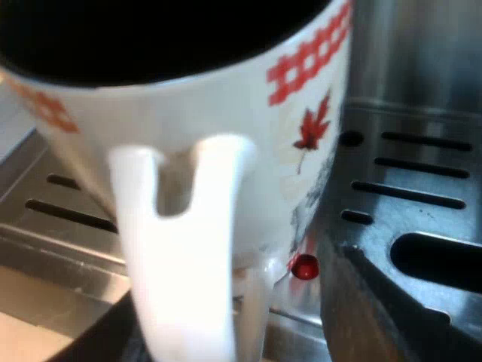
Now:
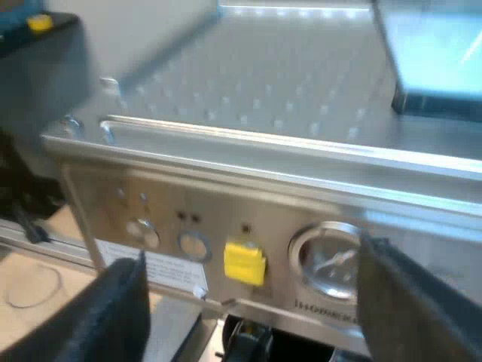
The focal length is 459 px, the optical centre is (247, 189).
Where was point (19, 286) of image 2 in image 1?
out of view
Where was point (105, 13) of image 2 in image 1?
out of view
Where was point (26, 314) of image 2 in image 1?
out of view
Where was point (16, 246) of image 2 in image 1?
out of view
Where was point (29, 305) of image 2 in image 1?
out of view
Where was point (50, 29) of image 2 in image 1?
out of view
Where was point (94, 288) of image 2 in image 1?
on the gripper
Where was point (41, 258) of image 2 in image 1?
out of view
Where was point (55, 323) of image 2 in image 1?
on the gripper
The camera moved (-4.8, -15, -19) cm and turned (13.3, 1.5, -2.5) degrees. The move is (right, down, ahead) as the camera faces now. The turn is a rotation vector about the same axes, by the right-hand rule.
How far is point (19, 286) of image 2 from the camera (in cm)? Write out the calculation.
In image 1: out of view, so can't triangulate
Depth ≈ 63.6 cm
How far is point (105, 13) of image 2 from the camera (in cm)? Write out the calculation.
In image 1: out of view, so can't triangulate
Depth ≈ 114.4 cm
